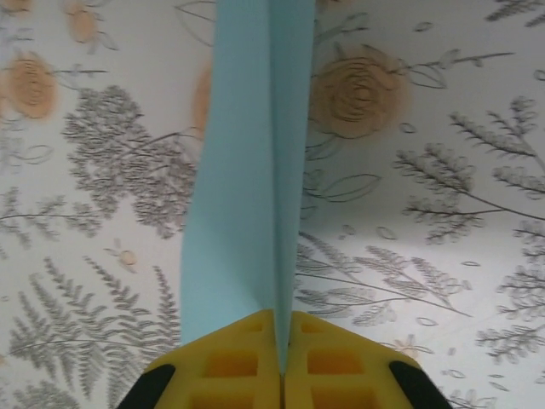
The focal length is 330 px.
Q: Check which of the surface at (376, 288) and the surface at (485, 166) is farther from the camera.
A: surface at (376, 288)
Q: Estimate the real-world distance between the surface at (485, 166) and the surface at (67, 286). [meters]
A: 0.203
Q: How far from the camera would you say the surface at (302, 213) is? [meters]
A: 0.126
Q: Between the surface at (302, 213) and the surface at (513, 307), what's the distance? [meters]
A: 0.078
